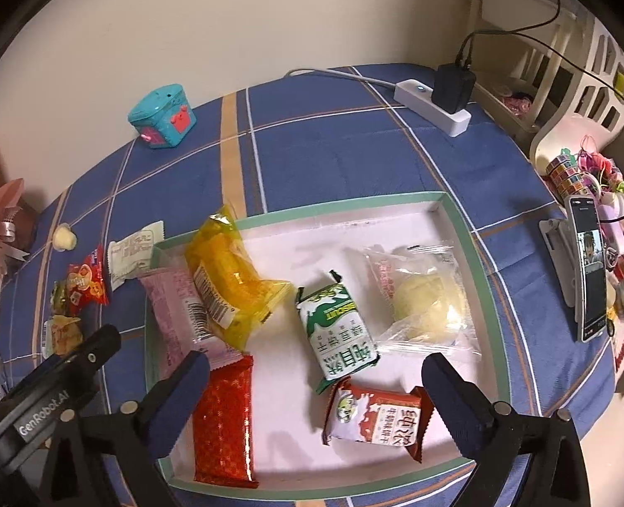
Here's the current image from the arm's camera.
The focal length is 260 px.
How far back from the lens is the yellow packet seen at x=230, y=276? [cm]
17.4cm
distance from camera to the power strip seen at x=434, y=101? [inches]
10.9in
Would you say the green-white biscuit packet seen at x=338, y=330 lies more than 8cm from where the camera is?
Yes
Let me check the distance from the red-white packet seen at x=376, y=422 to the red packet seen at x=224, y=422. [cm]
11.7cm
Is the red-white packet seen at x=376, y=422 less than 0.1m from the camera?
No
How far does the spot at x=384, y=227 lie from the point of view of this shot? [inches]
9.1in
